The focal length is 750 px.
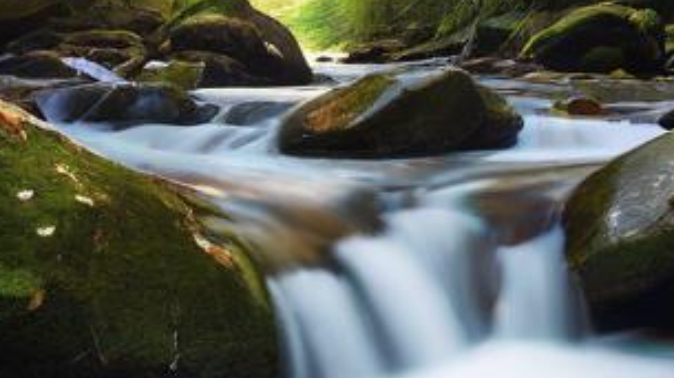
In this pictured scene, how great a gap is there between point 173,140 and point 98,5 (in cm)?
1270

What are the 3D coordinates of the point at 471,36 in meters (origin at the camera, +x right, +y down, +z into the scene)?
(2.63, -2.96, 14.40)

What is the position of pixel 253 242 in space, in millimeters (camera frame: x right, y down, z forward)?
(-323, 212, 3089)

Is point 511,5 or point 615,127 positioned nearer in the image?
point 615,127

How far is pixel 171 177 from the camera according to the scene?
445 centimetres

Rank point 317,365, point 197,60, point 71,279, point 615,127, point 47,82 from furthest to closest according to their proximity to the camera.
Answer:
1. point 197,60
2. point 47,82
3. point 615,127
4. point 317,365
5. point 71,279

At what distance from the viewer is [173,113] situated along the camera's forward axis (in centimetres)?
668

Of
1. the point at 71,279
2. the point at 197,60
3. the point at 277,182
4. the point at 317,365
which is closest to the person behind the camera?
the point at 71,279

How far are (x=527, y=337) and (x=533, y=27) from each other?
1061 centimetres

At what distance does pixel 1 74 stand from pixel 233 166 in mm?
5217

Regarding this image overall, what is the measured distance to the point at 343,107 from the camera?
17.7 ft

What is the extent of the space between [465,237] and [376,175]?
3.77 feet

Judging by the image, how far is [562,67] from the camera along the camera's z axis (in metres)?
10.1

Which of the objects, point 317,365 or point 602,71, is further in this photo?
point 602,71

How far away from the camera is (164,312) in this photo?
2180 mm

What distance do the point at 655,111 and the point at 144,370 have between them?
17.7 ft

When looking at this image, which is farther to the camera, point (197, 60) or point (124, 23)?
point (124, 23)

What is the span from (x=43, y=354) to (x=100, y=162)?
81 centimetres

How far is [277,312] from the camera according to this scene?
2.65 m

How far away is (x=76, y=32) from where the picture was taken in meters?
11.4

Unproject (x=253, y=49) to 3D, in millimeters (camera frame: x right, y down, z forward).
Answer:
(-1105, -1900, 10573)

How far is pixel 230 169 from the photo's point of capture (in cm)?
480

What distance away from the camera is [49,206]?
7.24ft
